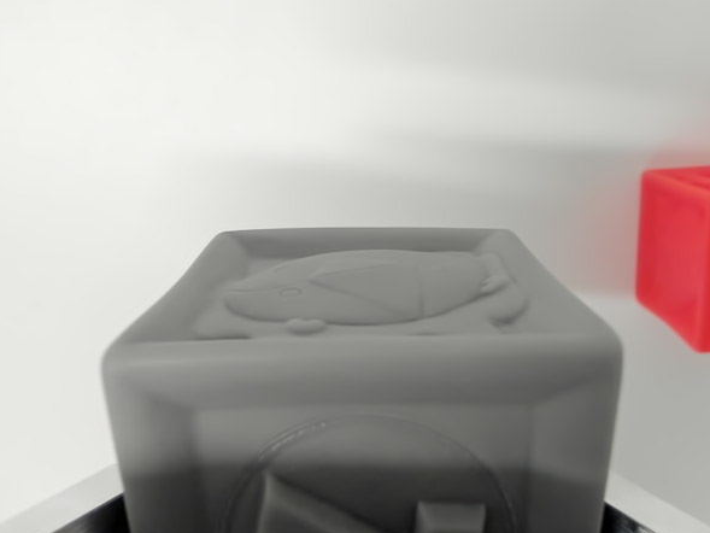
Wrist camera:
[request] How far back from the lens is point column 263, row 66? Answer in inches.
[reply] Approx. 9.2 inches
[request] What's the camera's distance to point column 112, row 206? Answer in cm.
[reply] Approx. 25.0 centimetres
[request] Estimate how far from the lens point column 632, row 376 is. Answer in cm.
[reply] Approx. 26.2 centimetres
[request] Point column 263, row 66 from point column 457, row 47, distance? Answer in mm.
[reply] Approx. 73 millimetres
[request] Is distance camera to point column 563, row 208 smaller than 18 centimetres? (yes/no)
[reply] No
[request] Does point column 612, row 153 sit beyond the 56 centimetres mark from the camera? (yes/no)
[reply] No
